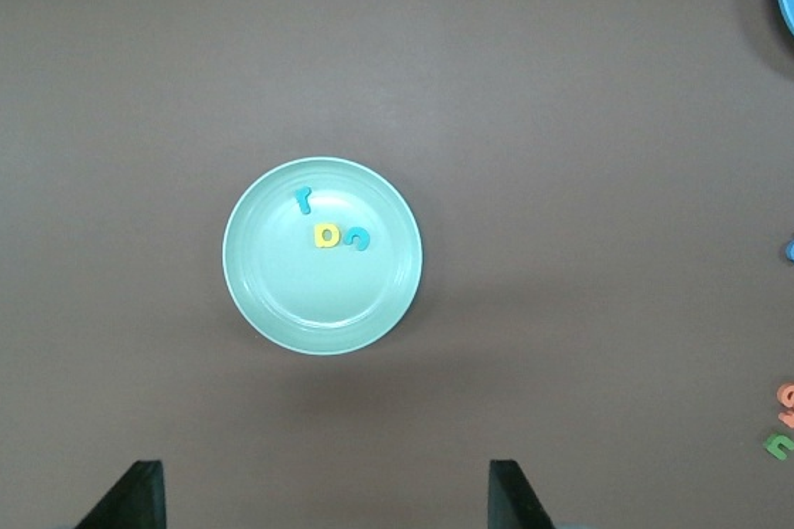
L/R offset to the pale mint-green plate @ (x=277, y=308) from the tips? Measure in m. 0.079 metres to the left, approximately.
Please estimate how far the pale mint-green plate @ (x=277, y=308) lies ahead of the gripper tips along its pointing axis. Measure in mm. Still 405 millimetres.
